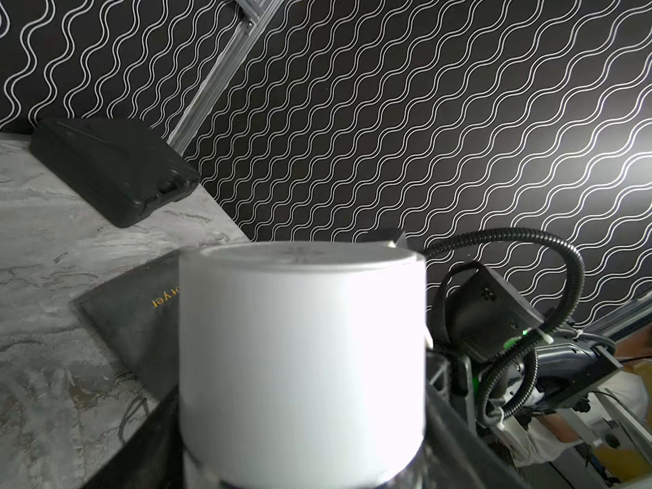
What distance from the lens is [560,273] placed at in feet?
2.051

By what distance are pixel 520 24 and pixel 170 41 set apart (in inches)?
27.93

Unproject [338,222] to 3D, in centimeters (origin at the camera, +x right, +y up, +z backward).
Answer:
(3.0, 5.7, -72.6)

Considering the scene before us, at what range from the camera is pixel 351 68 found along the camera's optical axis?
63.5 cm

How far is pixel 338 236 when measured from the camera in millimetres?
735

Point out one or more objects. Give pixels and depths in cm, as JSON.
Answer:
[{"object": "dark grey pouch", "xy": [132, 313], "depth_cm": 34.5}]

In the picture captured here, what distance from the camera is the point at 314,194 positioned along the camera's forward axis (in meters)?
0.724

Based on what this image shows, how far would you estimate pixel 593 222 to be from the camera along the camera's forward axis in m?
0.603

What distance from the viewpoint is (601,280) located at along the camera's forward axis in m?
0.624

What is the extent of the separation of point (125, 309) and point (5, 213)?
0.636ft

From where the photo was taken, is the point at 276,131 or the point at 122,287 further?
the point at 276,131

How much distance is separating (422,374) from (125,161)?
0.565 meters

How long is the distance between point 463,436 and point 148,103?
2.579 feet

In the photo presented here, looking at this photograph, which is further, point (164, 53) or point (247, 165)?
point (247, 165)

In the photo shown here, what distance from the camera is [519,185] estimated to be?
614 mm

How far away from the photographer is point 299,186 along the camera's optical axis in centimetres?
73.0

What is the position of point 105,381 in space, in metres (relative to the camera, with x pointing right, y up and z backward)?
(-0.255, -0.148, -0.304)

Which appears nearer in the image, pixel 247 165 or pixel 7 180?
pixel 7 180
